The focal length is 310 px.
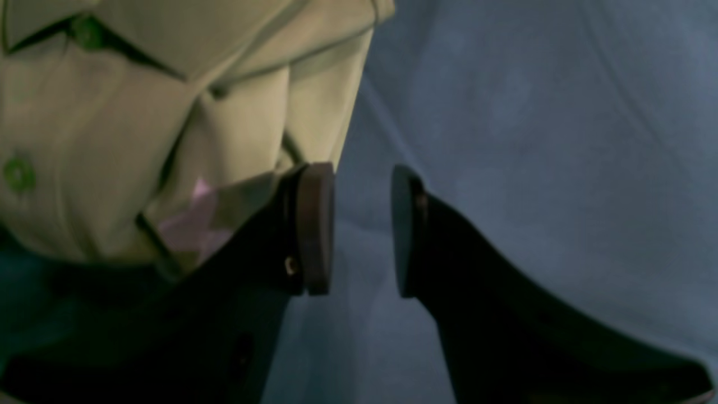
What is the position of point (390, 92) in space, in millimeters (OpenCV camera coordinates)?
(16, -59, 165)

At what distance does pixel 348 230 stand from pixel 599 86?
0.515ft

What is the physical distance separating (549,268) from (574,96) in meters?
0.094

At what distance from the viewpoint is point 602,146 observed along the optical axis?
6.36 inches

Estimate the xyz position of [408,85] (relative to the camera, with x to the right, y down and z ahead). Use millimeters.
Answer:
(26, -63, 166)

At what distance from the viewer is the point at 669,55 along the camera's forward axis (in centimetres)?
16.9

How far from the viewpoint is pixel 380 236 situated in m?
0.155

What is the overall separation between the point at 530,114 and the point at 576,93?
0.028 meters

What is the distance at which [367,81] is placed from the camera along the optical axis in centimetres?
16.6

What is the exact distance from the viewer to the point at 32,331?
15.1cm

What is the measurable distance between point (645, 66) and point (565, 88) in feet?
0.161

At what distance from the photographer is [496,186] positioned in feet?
0.519

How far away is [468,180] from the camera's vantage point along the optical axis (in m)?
0.159

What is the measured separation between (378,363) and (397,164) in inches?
3.88

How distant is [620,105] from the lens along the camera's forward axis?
165mm

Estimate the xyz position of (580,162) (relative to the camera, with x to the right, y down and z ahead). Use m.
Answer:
(0.116, -0.021, 0.160)

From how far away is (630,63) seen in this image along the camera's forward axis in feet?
0.551

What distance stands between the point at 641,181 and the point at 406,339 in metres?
0.147
